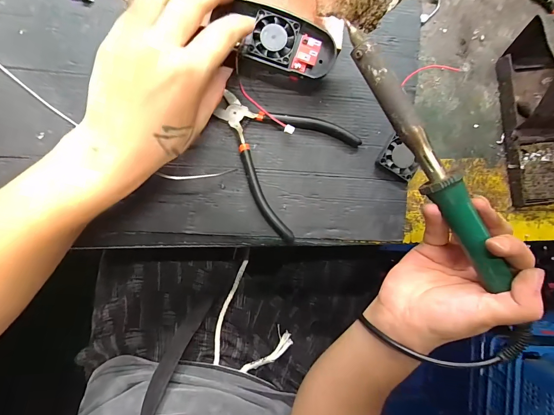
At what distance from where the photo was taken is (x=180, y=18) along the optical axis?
0.21 m

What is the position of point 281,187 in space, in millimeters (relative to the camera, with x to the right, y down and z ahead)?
(4, -20, 312)

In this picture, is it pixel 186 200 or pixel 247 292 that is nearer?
pixel 186 200

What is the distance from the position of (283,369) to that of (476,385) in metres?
0.75

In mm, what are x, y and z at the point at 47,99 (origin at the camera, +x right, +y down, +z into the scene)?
(-217, -102, 295)

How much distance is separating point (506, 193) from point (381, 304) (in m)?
0.19

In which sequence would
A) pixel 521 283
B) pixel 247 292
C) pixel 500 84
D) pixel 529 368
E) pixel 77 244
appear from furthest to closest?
pixel 529 368
pixel 247 292
pixel 500 84
pixel 77 244
pixel 521 283

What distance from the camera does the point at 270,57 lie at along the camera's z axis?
0.28 m

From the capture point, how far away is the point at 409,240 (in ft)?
1.05

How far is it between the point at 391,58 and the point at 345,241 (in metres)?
0.20

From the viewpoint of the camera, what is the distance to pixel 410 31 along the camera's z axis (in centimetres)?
32.6

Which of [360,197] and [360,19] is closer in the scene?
[360,19]

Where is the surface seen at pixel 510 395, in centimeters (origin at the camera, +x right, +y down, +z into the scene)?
(61.5, 49.7, 79.8)

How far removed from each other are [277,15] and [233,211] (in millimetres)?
186

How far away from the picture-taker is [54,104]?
0.30 meters

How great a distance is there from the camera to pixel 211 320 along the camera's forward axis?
1.359 feet

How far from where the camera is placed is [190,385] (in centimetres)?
36.6

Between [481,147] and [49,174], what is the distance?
0.40 meters

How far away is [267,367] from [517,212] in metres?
0.36

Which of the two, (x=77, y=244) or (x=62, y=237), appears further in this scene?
(x=77, y=244)

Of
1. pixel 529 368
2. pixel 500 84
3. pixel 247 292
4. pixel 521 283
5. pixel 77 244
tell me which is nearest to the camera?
pixel 521 283

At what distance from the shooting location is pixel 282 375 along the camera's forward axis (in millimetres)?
424

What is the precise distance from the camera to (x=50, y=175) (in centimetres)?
21.8
